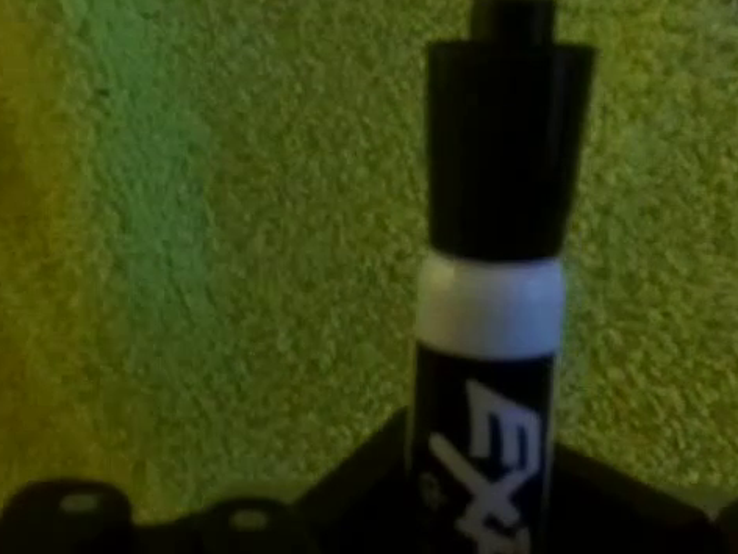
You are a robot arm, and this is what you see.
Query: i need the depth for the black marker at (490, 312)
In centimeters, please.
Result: I'd estimate 13 centimeters.
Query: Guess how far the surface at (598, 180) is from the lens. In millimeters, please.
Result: 187 millimeters, roughly.
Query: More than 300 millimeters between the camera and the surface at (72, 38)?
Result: no
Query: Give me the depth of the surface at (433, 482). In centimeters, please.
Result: It's 13 centimeters away.
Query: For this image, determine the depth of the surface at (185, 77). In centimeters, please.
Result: Its depth is about 19 centimeters.
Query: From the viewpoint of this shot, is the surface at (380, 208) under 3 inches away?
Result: no
